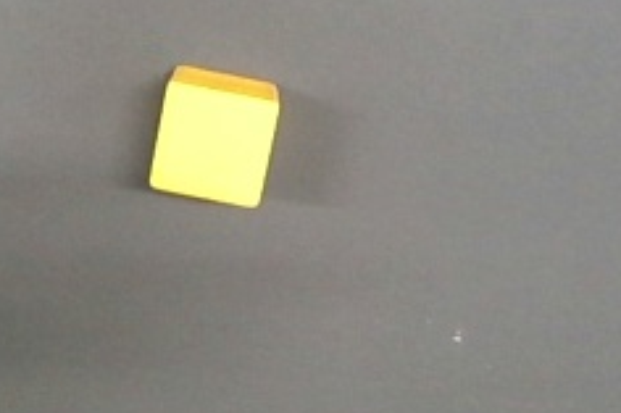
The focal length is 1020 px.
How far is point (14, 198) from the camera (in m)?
0.516
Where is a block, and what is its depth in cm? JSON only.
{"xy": [211, 138], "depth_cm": 45.3}
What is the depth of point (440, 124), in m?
0.497
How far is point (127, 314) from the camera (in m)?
0.524
